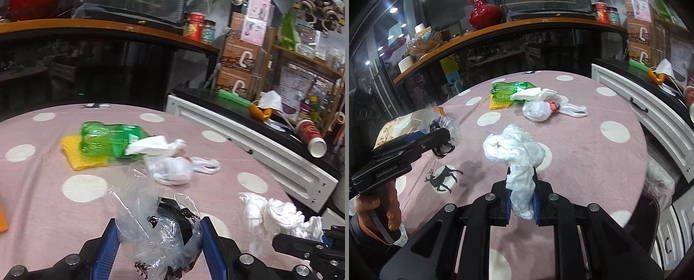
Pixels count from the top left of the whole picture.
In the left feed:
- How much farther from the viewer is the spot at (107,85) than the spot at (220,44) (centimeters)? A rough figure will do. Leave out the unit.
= 34
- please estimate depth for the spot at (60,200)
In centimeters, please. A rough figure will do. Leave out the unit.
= 23
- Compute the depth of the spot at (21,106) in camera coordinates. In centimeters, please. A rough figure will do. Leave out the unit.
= 92
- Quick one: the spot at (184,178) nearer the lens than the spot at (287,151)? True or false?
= True.
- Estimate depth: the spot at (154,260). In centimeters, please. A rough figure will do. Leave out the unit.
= 10
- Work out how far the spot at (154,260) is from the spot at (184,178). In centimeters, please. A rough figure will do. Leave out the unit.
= 21
